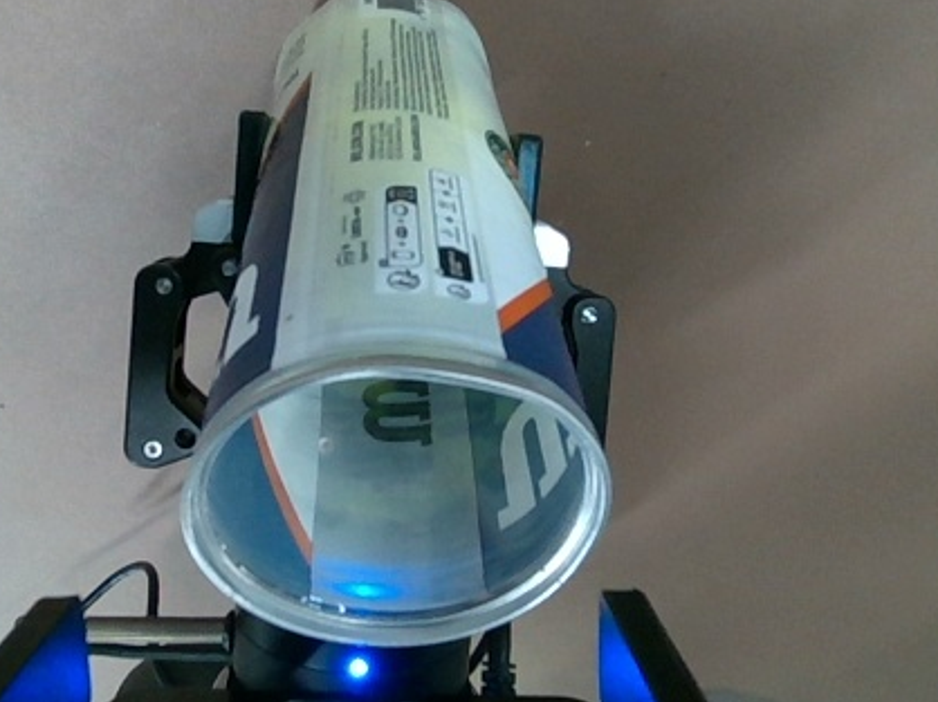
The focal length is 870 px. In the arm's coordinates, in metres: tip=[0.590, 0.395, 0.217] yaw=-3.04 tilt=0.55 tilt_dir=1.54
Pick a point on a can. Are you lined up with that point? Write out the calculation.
Can: pixel (384, 310)
Going straight down, the gripper lands at: (350, 569)
Error right in the image ≈ 0.007 m
Error up in the image ≈ 0.057 m
Image right, in the arm's axes = (cos(yaw), sin(yaw)) = (cos(-3.04), sin(-3.04)) = (-0.995, -0.101)
Image up, in the arm's axes = (-sin(yaw), cos(yaw)) = (0.101, -0.995)
Move = error right · image right + error up · image up = 0.007 · (-0.995, -0.101) + 0.057 · (0.101, -0.995) = (-0.001, -0.057) m
New position = tip + move = (0.590, 0.395) + (-0.001, -0.057) = (0.589, 0.338) m
Distance to move = √((-0.001)² + (-0.057)²) = 0.057 m
Lined up (within 0.02 m)? 0.057 ≥ 0.02, so no
